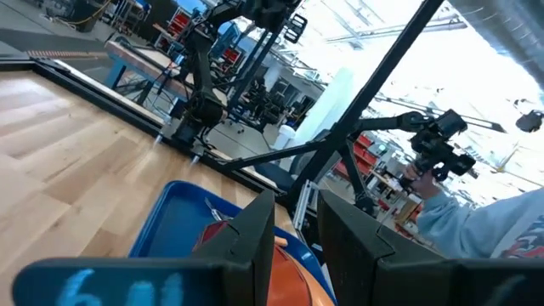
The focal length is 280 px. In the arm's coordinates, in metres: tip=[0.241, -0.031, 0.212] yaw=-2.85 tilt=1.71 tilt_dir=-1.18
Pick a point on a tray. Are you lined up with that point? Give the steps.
Tray: pixel (180, 217)
Spot straight below the gripper: below the image
Error right in the image ≈ -0.062 m
Error up in the image ≈ 0.352 m
Image right, in the arm's axes = (cos(yaw), sin(yaw)) = (cos(-2.85), sin(-2.85)) = (-0.958, -0.287)
Image up, in the arm's axes = (-sin(yaw), cos(yaw)) = (0.287, -0.958)
Move = error right * image right + error up * image up = -0.062 * (-0.958, -0.287) + 0.352 * (0.287, -0.958) = (0.160, -0.319) m
Goal = tip + move = (0.241, -0.031) + (0.160, -0.319) = (0.401, -0.350) m
Length of the move = sqrt(0.160^2 + (-0.319)^2) = 0.357 m
Lined up (within 0.02 m)? 0.357 >= 0.02, so no
